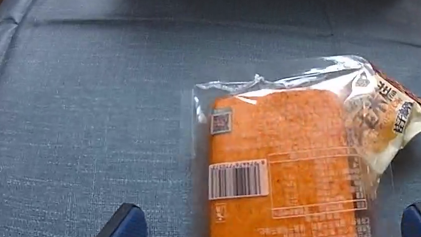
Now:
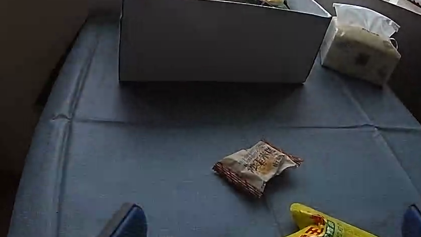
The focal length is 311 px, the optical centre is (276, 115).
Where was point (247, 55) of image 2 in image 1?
out of view
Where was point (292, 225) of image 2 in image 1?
out of view
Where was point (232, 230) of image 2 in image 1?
out of view
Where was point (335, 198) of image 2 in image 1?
out of view
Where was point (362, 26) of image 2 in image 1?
out of view
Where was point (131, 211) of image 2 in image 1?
on the gripper
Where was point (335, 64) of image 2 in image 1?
out of view
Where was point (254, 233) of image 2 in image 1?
out of view
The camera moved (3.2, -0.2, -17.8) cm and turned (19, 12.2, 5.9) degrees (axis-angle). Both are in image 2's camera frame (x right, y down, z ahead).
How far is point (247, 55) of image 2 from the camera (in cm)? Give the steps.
Same point in image 1: out of view, so can't triangulate
Estimated depth ≈ 42.3 cm
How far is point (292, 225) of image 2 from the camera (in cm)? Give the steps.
Same point in image 1: out of view, so can't triangulate
Estimated depth ≈ 28.7 cm
